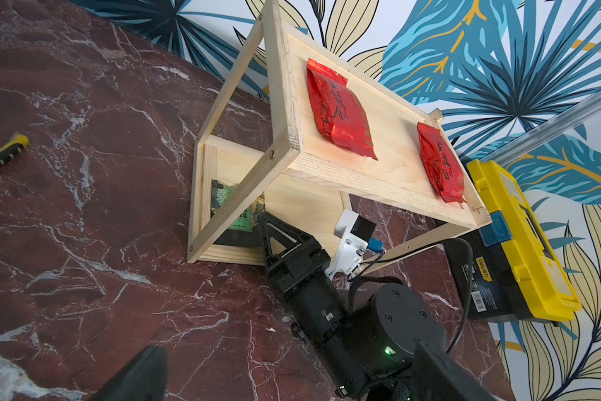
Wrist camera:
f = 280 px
Based on the wrist camera, what up or down move of the end effector aligns it with the red tea bag at x=341, y=120, in centimetres? Roughly is fine.
up: 4 centimeters

How far should you strafe to line up with the red tea bag at x=341, y=120, in centimetres? Roughly is fine.
right: 5 centimeters

What's the remaining forward stroke to the red tea bag at x=341, y=120, in centimetres? Roughly is fine.
18 centimeters

